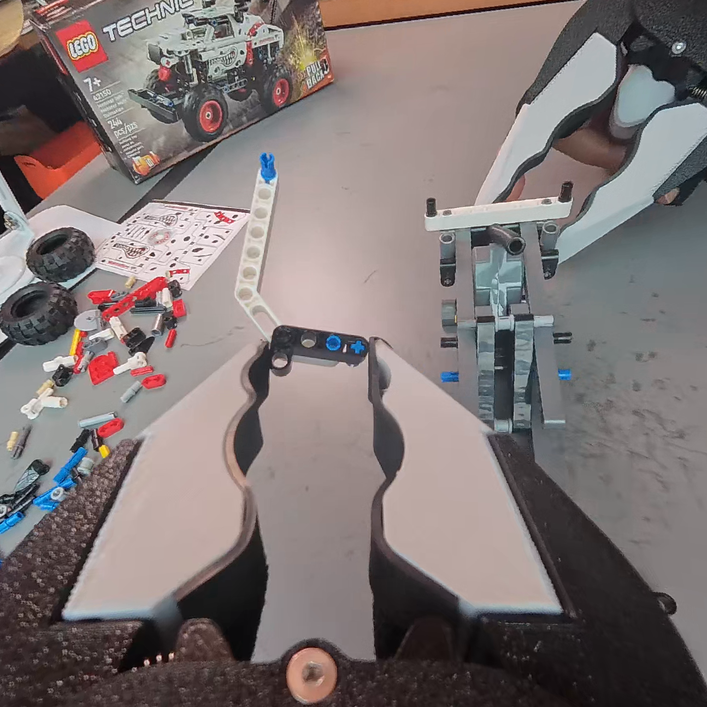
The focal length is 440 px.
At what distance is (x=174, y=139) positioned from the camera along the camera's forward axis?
48.3cm

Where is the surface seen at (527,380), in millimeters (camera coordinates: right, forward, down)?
(78, 204, 14)

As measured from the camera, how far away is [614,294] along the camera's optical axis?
0.269m

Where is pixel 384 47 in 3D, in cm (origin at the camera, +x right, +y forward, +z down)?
(3.6, 59.7, -37.8)

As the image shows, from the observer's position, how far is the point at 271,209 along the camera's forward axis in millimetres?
164

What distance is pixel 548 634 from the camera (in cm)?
5.8

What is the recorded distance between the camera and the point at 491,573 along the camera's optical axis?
0.066 m

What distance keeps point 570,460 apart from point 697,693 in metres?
0.165

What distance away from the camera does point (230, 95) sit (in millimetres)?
493

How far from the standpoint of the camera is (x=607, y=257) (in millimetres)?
289

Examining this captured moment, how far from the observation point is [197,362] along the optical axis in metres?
0.295

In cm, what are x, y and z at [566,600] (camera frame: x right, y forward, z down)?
(3.1, 6.3, 3.7)

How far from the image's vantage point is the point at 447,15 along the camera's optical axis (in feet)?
2.049
